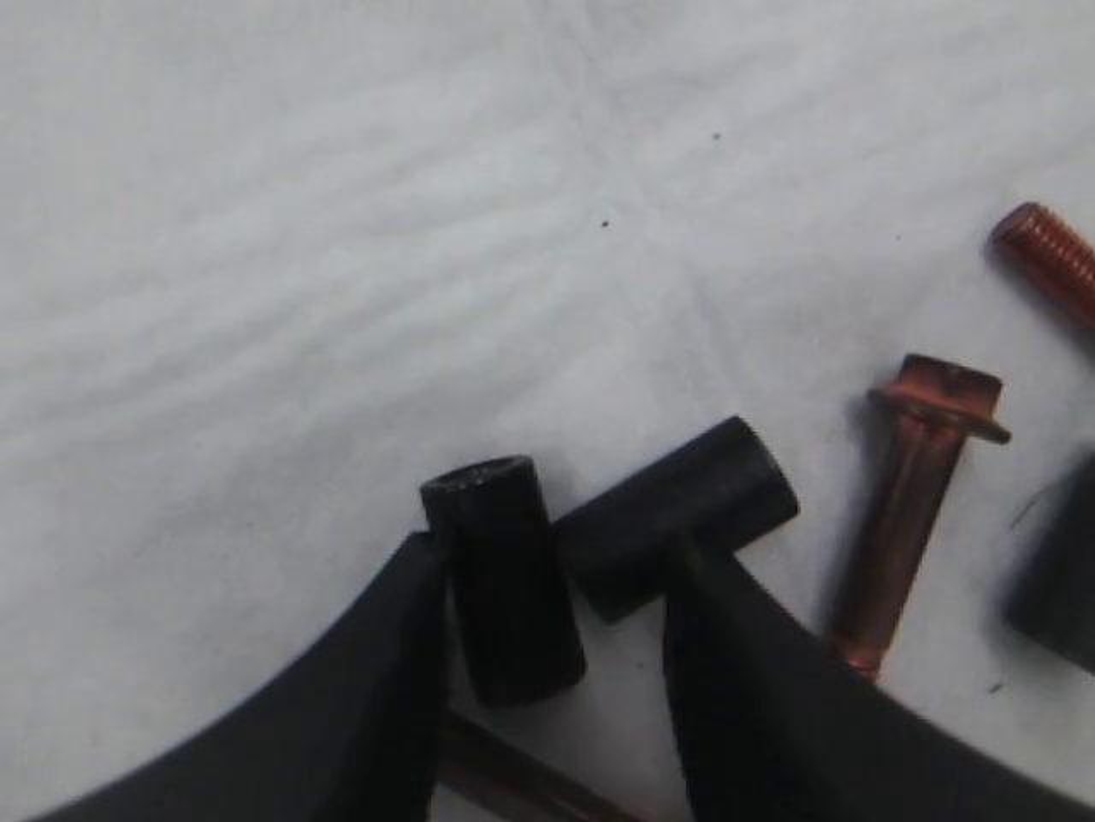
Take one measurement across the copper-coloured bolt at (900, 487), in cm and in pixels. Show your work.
Physical size ≈ 4.8 cm
Endpoints: (826, 621), (967, 367)
Size in pixels = sqrt((967 - 826)^2 + (621 - 367)^2) = 291 px
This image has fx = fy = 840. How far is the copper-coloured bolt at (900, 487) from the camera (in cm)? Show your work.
Distance from the camera = focal length * physical size / size in pixels = 840 * 4.8 / 291 = 13.9 cm
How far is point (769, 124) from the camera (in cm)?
13.9
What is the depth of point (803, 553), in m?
0.14
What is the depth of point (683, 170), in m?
0.14
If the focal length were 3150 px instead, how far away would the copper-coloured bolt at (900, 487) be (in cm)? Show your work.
Distance from the camera = focal length * physical size / size in pixels = 3150 * 4.8 / 291 = 52.0 cm
